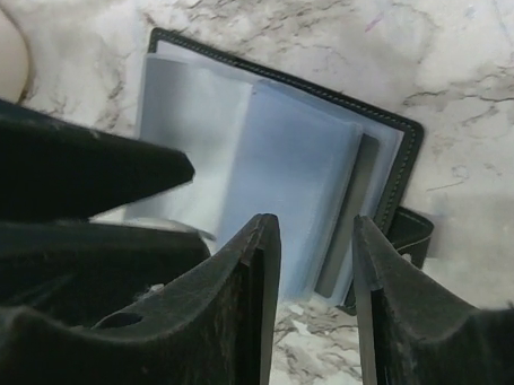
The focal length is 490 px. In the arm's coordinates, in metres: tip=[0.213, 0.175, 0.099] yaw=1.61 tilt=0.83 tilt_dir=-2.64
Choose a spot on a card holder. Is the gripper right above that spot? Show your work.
Card holder: pixel (297, 150)
Spot straight below the gripper: (402, 180)
Gap right in the picture ≈ -0.047 m
Gap up in the picture ≈ 0.013 m
Picture right, in the arm's axes = (cos(yaw), sin(yaw)) = (cos(1.61), sin(1.61)) = (-0.039, 0.999)
Picture up, in the arm's axes = (-sin(yaw), cos(yaw)) = (-0.999, -0.039)
Move = gap right · picture right + gap up · picture up = -0.047 · (-0.039, 0.999) + 0.013 · (-0.999, -0.039) = (-0.011, -0.047) m
Target = tip + move = (0.213, 0.175) + (-0.011, -0.047) = (0.202, 0.128) m
Length of the move = √((-0.011)² + (-0.047)²) = 0.048 m
Lined up (within 0.02 m)? 0.048 ≥ 0.02, so no
